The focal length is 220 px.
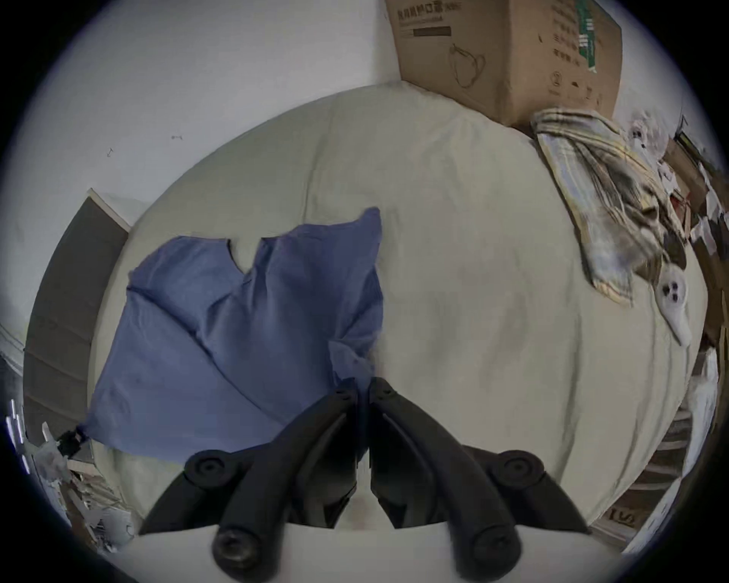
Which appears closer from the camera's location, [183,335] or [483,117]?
[183,335]

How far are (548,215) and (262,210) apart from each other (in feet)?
1.221

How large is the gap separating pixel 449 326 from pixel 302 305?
0.398ft

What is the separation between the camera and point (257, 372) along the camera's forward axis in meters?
0.162

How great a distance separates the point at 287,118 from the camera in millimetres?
520

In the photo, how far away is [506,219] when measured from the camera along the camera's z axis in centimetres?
18.7

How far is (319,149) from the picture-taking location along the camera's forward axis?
0.327 metres

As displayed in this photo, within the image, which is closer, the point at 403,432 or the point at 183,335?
the point at 403,432

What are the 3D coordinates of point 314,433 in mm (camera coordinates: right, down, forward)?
(-17, 49, 63)

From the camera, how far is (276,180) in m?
0.307

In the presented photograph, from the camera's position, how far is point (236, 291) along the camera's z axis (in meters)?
0.204

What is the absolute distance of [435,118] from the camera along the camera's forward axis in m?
0.318

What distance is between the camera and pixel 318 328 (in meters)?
0.170

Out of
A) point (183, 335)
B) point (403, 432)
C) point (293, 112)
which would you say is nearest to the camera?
point (403, 432)

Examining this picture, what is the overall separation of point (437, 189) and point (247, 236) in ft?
0.808

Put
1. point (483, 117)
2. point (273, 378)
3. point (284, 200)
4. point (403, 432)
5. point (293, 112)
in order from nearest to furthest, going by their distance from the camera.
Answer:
point (403, 432)
point (273, 378)
point (284, 200)
point (483, 117)
point (293, 112)

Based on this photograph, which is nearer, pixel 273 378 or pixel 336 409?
pixel 336 409

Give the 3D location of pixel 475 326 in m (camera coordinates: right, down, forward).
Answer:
(0.085, 0.027, 0.151)

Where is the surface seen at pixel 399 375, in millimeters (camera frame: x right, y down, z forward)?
(25, 60, 147)

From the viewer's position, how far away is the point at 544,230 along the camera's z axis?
172mm

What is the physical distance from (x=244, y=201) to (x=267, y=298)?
22.1 cm

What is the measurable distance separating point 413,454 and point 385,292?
13.4cm

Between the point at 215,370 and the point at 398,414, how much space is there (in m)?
0.186
